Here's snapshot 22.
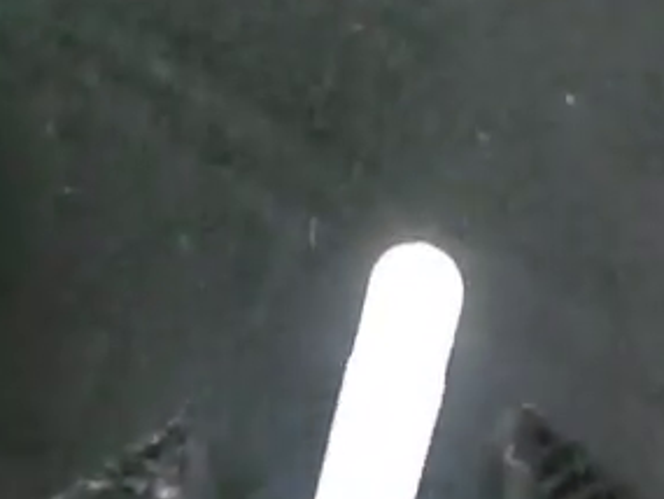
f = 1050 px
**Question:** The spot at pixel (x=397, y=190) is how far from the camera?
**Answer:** I'd say 128 millimetres.

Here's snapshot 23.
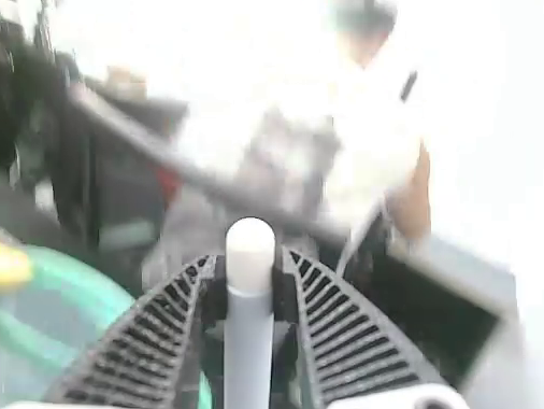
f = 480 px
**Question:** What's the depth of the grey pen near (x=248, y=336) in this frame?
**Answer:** The camera is 134 millimetres from the grey pen near (x=248, y=336).

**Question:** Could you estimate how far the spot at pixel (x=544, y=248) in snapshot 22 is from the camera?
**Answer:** It's 130 millimetres away.

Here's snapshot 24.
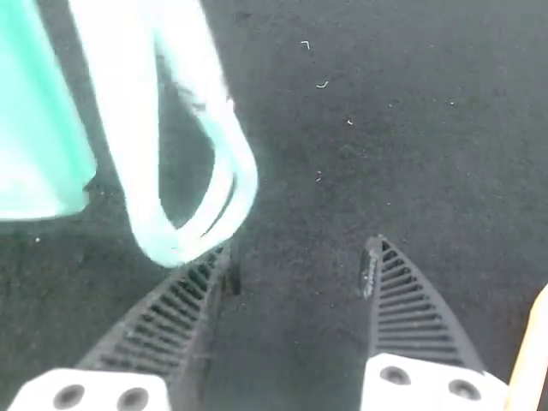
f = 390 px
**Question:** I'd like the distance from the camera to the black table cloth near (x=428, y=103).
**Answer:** 233 millimetres or so.

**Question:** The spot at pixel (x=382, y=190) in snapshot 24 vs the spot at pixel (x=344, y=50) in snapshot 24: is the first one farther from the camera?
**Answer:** no

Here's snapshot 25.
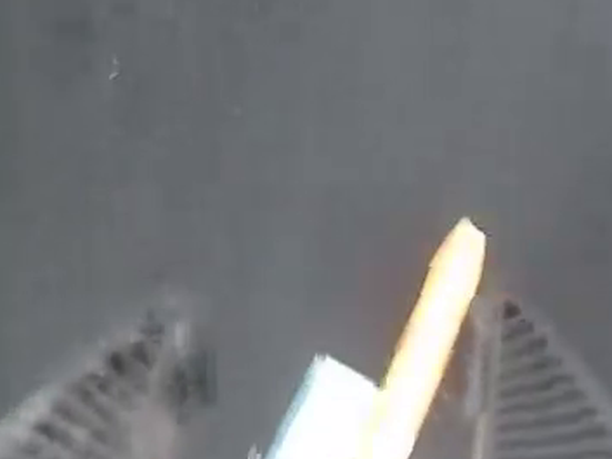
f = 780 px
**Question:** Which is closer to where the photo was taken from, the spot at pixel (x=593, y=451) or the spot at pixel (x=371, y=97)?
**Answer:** It looks like the spot at pixel (x=593, y=451) is nearer.

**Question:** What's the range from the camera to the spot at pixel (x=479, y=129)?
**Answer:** It's roughly 254 millimetres from the lens.

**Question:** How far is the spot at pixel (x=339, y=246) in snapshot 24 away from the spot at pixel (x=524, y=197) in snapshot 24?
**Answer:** roughly 107 millimetres

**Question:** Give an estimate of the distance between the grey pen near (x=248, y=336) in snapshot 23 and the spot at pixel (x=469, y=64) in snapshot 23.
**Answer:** Around 1499 millimetres, point to point.

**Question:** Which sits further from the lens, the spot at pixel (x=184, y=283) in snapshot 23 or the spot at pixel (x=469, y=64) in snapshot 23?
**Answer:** The spot at pixel (x=469, y=64) in snapshot 23, I'd say.

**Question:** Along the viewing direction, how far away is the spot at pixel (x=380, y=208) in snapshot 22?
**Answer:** Close to 129 millimetres.

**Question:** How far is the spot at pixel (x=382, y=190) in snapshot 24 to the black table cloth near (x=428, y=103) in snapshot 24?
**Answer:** ~69 millimetres

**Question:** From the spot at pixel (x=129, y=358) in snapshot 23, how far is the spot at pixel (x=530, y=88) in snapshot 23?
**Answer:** Roughly 1494 millimetres.

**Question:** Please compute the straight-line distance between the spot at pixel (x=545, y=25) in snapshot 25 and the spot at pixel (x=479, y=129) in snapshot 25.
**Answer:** roughly 46 millimetres

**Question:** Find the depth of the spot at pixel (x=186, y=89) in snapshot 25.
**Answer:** I'd say 238 millimetres.

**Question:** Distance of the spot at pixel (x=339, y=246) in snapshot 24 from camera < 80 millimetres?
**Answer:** no

